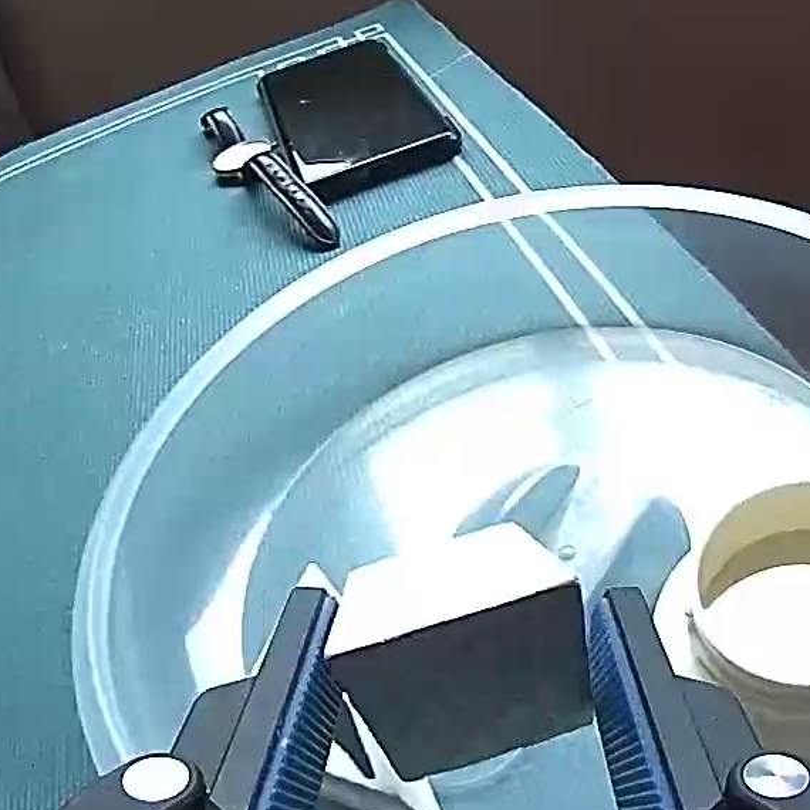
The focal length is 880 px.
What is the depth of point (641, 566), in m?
0.201
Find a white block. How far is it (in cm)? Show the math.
Location: (455, 644)
Opposite edges: (342, 687), (582, 612)
Size in the image = √((582 - 342)² + (687 - 612)²) = 251 px
Physical size ≈ 3.0 cm
Depth = focal length × physical size / size in the image = 880 × 3.0 / 251 = 10.5 cm
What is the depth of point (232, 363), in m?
0.245
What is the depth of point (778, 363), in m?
0.242
